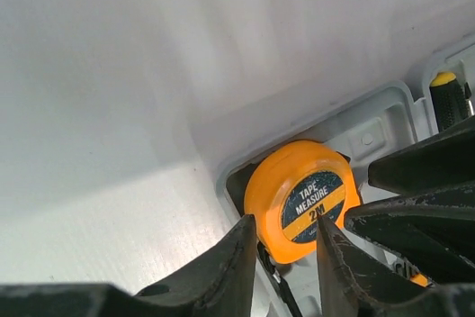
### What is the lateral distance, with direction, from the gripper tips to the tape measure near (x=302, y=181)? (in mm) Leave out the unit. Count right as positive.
8

